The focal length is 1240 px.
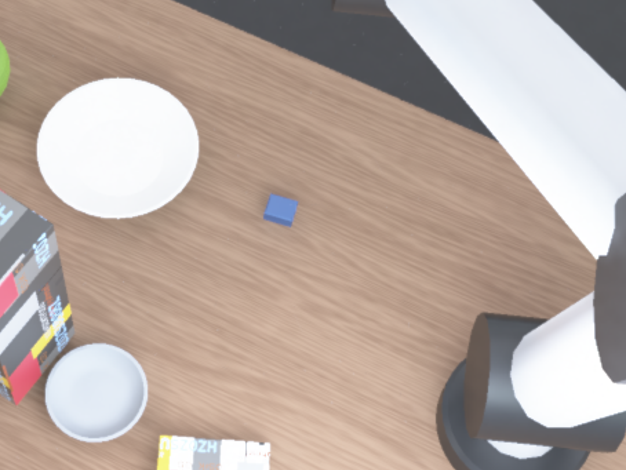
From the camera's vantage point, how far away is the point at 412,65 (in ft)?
6.42

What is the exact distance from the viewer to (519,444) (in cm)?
97.1

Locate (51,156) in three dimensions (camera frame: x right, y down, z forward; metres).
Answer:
(-0.233, -0.070, 1.093)

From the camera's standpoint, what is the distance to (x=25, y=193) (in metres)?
1.09

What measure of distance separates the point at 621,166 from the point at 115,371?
52.1 cm

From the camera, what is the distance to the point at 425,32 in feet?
2.62

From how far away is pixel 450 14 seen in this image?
2.544 ft

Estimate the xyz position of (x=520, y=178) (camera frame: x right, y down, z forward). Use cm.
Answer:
(18.9, -5.2, 114.9)

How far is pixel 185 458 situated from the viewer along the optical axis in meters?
0.98

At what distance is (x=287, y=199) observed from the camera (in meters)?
1.10

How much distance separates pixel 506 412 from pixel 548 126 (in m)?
0.28

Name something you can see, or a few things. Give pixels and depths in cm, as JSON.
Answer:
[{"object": "plate", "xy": [117, 148], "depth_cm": 111.8}, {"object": "bowl", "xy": [95, 393], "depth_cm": 101.7}]

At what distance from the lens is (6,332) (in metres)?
0.89
